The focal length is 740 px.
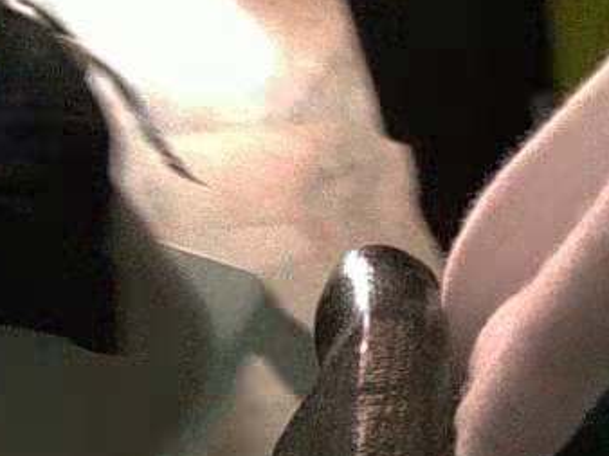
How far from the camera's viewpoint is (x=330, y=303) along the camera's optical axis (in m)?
0.082

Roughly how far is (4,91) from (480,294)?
0.391 m

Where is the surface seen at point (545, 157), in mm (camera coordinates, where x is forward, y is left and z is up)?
(66, -23, 7)

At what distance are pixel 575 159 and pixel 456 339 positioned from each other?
20 millimetres

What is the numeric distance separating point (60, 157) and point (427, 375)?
36.9cm

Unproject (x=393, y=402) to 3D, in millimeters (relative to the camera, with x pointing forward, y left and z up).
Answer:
(59, -7, -14)

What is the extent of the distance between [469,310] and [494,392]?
0.038 feet

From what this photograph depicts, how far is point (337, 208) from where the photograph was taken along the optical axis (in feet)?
3.344

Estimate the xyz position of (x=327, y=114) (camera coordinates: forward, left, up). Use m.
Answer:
(1.139, -0.037, 0.175)

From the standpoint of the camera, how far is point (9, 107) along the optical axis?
1.326 ft

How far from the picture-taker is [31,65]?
0.421 metres

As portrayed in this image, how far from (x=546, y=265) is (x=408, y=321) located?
0.047 ft

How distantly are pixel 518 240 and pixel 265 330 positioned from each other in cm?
61.7

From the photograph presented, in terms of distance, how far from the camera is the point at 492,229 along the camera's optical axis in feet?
0.223

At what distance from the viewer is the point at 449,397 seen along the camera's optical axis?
6.2cm

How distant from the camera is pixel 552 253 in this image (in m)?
0.064

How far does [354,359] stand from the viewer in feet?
0.214

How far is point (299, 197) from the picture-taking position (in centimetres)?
105.9
